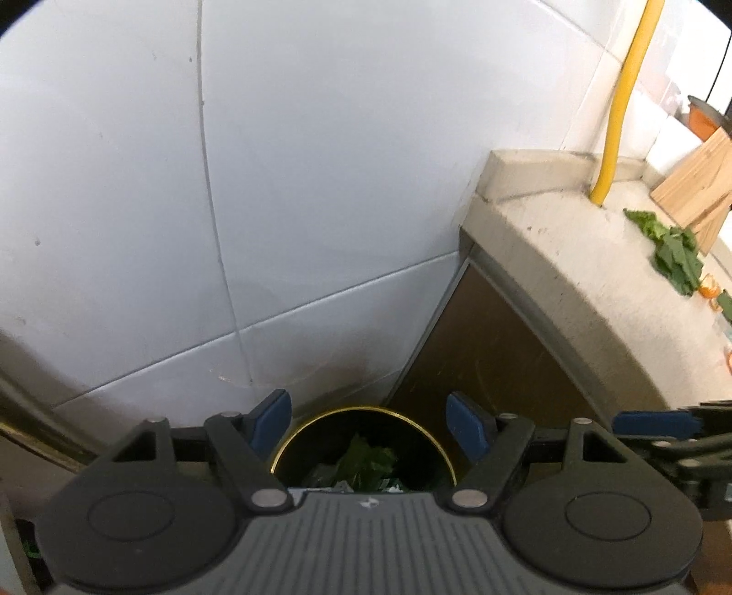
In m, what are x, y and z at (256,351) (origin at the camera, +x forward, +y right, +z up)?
(0.261, -0.086, -0.029)

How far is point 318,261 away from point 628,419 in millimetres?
217

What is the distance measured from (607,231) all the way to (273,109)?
318 mm

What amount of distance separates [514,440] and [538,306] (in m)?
0.211

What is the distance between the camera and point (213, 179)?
0.454 feet

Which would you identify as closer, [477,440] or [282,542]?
[282,542]

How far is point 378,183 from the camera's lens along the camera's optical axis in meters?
0.198

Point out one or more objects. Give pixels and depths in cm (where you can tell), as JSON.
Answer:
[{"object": "wooden board", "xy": [696, 183]}, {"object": "brown cabinet panel", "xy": [494, 362], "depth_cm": 33.5}, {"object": "beige stone counter", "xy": [572, 293], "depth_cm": 21.2}, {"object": "yellow pipe", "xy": [618, 119], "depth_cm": 24.6}, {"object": "white tiled wall", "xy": [275, 183], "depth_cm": 16.0}]

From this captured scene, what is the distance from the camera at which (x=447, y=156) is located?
0.686 feet

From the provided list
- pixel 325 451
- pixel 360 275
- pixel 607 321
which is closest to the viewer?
pixel 607 321

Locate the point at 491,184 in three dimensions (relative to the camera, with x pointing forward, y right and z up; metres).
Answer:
(0.241, 0.097, 0.101)

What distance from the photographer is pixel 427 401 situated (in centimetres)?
48.3

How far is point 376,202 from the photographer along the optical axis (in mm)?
210

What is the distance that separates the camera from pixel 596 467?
61 millimetres

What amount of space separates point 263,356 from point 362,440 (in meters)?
0.231

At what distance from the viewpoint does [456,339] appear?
0.380m

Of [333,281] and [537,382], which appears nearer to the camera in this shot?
[333,281]

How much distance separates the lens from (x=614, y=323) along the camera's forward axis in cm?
19.5
